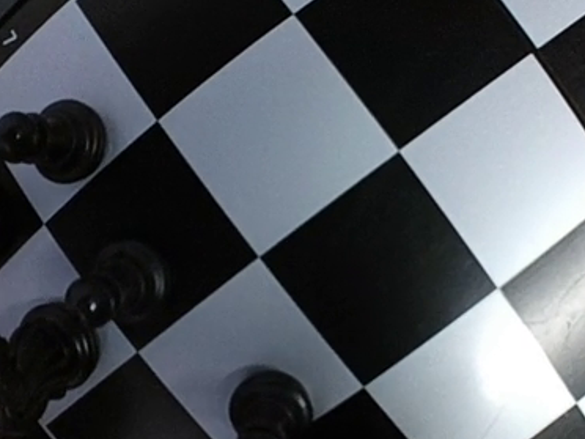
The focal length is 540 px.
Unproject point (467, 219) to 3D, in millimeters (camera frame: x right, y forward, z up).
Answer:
(32, 94, 0)

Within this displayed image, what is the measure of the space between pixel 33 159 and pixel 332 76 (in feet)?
0.178

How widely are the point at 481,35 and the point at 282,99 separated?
0.038 m

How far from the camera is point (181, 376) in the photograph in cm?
10.2

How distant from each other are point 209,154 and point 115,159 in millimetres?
19

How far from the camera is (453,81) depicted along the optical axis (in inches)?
3.61

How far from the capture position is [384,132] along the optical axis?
0.308ft

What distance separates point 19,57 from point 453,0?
0.284ft

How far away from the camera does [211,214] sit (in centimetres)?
9.8

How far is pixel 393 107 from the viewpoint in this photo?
9.3cm

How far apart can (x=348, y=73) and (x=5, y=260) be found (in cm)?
7.9

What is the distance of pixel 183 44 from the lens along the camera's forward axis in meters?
0.096

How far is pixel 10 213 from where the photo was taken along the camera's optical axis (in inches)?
4.02

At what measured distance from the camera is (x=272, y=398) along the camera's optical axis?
0.094 m

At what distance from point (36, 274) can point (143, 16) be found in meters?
0.055

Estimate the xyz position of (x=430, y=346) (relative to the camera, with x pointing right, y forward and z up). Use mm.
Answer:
(25, 97, -24)

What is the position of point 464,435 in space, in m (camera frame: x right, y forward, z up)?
(0.034, 0.098, -0.043)

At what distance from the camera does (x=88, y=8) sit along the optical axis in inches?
3.82
